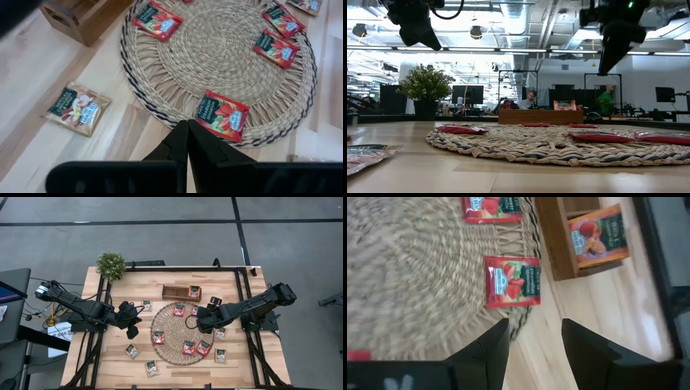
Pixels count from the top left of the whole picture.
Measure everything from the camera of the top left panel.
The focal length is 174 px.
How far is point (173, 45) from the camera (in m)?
0.312
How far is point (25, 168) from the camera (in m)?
0.227
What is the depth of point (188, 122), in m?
0.101
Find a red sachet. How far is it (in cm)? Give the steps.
Location: (222, 115)
Endpoints: (198, 107), (243, 125)
Size in the image = √((243 − 198)² + (125 − 107)²) = 48 px
Physical size ≈ 7.3 cm
Distance from the camera = focal length × physical size ÷ size in the image = 174 × 7.3 ÷ 48 = 26.5 cm
